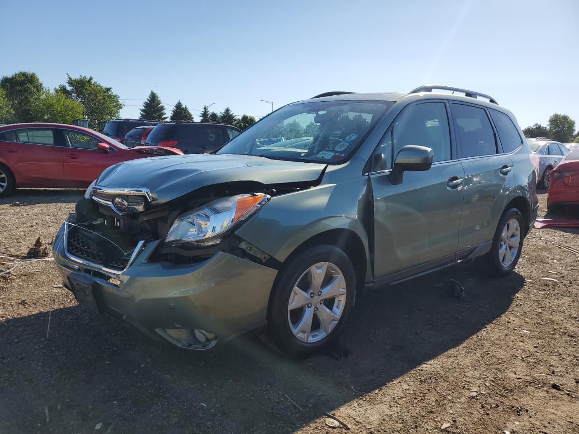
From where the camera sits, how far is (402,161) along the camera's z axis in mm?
3189

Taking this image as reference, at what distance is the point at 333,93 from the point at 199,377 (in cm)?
306

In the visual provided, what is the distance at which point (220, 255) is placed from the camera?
2426 mm

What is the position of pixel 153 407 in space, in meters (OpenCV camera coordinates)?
(-0.75, 1.05, 2.46)

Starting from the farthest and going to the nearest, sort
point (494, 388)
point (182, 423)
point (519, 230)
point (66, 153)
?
point (66, 153), point (519, 230), point (494, 388), point (182, 423)

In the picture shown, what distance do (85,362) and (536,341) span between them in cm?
331

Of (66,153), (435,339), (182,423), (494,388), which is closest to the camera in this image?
(182,423)

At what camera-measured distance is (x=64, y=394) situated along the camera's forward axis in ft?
8.34

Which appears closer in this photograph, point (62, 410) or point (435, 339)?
point (62, 410)

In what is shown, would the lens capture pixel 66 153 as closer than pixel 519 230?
No

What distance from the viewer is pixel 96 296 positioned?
2.60m

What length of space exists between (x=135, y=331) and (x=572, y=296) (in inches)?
165

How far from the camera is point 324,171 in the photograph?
9.98 feet

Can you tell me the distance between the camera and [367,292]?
135 inches

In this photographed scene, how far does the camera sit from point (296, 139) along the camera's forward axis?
378 cm

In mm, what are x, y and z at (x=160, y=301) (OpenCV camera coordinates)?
(-698, 458, 2412)

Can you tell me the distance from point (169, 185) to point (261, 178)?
1.80 feet

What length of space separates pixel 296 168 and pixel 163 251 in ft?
3.33

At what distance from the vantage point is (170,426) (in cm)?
231

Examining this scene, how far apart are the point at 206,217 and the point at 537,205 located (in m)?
4.32

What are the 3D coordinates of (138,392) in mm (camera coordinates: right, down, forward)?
(-877, 1021, 2594)

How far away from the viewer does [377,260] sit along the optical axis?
3.30 metres

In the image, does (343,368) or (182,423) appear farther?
(343,368)
